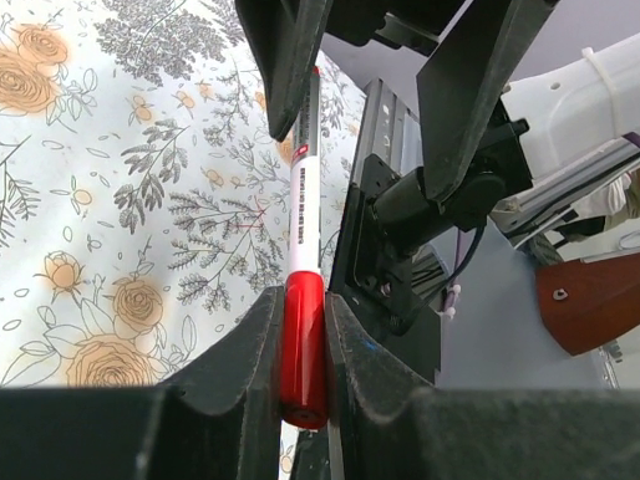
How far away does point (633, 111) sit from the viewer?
0.343 metres

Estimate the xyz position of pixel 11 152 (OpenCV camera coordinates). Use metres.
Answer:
(-0.153, -0.043, 0.237)

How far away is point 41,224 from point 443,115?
0.189 m

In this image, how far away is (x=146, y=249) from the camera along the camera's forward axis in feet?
0.869

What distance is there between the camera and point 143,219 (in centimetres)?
27.5

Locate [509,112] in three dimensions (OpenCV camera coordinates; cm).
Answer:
(14.0, -9.4, 36.2)

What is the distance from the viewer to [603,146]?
0.366 m

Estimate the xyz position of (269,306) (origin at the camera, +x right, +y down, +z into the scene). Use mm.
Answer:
(-13, 18, 130)

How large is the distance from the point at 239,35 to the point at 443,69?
1.055ft

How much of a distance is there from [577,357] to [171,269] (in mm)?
623

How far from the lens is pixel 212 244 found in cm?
30.2

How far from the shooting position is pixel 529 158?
36.3cm

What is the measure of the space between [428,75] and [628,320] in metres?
0.561

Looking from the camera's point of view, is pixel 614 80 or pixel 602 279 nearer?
pixel 614 80

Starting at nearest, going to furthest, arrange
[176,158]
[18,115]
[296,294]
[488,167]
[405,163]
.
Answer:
[296,294] < [18,115] < [176,158] < [488,167] < [405,163]

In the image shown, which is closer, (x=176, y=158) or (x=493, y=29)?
(x=493, y=29)

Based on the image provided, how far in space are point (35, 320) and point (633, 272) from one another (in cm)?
64.7

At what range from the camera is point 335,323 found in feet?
0.376

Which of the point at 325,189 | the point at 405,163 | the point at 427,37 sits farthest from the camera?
the point at 405,163

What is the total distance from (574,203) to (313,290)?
2.253ft

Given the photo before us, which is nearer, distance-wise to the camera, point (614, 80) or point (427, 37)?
point (427, 37)

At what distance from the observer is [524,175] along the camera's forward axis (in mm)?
373

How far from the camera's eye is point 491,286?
0.590 m
